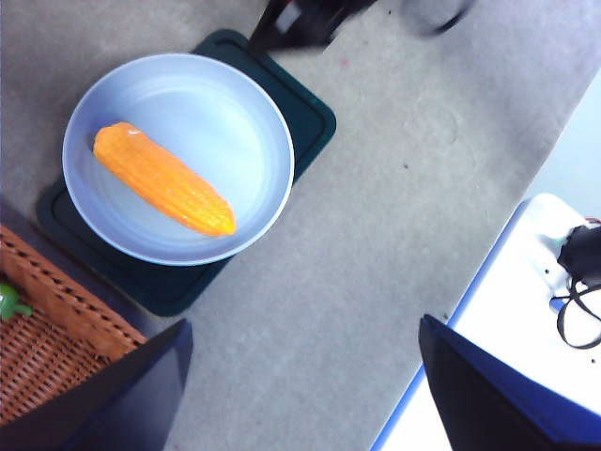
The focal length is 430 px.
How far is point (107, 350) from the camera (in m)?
0.35
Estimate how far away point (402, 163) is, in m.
0.47
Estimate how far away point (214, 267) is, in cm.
40.2
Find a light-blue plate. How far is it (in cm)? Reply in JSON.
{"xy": [236, 113], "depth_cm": 43.9}
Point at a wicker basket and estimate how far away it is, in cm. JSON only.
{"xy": [47, 320], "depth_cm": 35.8}
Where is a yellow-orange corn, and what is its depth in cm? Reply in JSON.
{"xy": [164, 179], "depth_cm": 36.8}
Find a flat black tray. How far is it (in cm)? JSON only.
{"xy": [310, 113], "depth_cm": 45.7}
